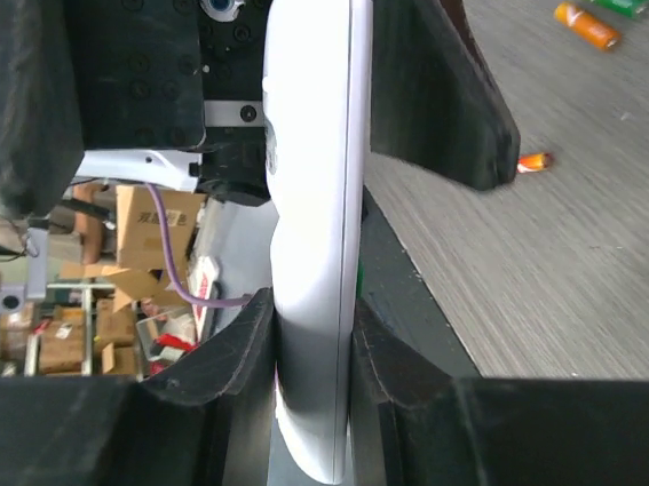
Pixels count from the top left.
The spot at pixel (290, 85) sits 8.3 centimetres from the camera.
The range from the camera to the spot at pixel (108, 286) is 414.6 centimetres.
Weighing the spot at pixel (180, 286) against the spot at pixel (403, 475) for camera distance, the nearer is the spot at pixel (403, 475).
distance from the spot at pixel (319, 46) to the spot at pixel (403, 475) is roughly 7.0 centimetres
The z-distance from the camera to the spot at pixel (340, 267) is 9.6 centimetres.
